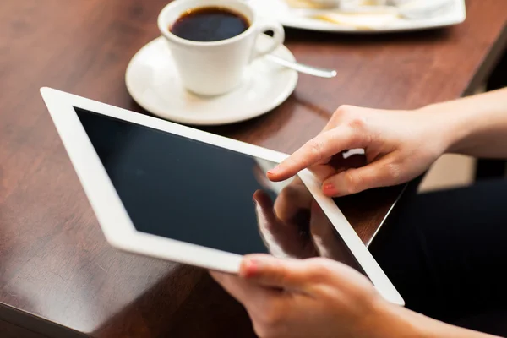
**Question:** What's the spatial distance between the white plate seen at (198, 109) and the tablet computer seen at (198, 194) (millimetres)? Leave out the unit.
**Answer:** 127

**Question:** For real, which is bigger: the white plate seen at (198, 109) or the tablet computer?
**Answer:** tablet computer

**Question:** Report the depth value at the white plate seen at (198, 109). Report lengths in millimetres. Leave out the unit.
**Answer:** 650

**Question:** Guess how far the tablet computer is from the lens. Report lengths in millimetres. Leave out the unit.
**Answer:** 542

